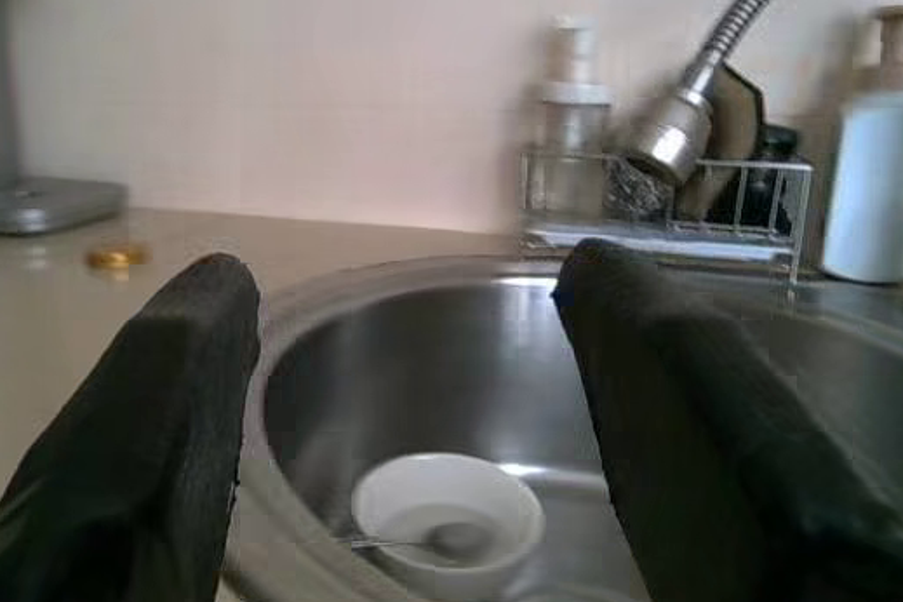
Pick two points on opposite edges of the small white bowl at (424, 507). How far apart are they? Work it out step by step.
True span ≈ 10.5 cm
Endpoints: (369, 473), (518, 566)
Apparent span = √((518 - 369)² + (566 - 473)²) = 176 px
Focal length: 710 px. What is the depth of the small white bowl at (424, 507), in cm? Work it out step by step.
Depth = focal length × true span / apparent span = 710 × 10.5 / 176 = 42.4 cm
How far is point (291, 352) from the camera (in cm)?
39.8
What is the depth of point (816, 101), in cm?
52.1
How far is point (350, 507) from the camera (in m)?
0.43
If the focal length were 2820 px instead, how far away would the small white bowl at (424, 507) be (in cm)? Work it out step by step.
Depth = focal length × true span / apparent span = 2820 × 10.5 / 176 = 168.2 cm
